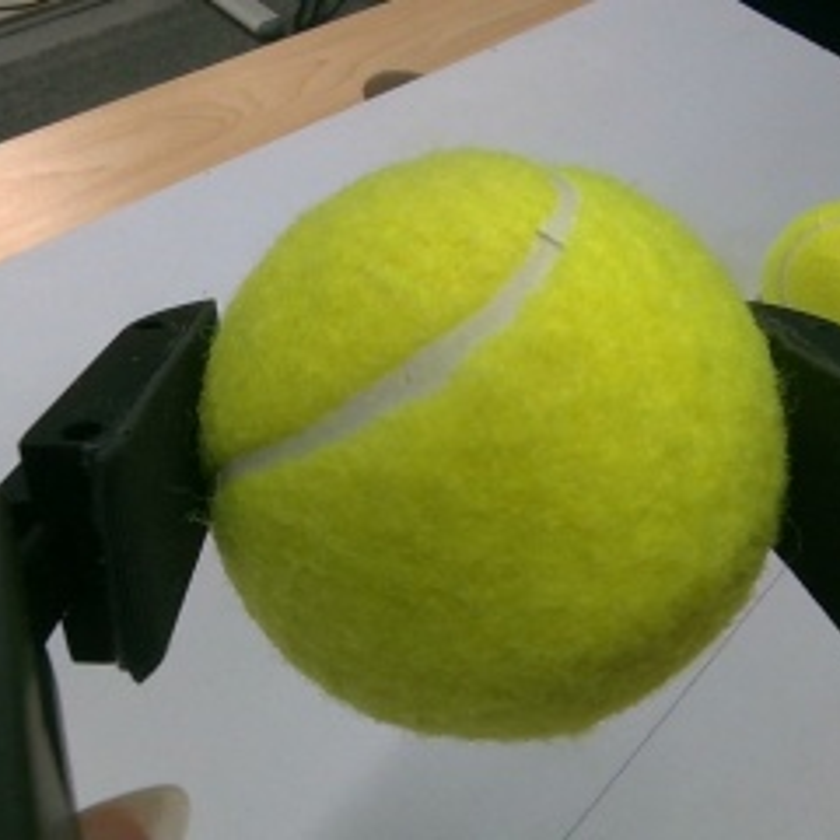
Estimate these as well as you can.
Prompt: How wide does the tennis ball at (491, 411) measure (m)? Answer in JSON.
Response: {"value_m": 0.066}

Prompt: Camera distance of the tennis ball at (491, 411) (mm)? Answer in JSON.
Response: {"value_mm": 72}

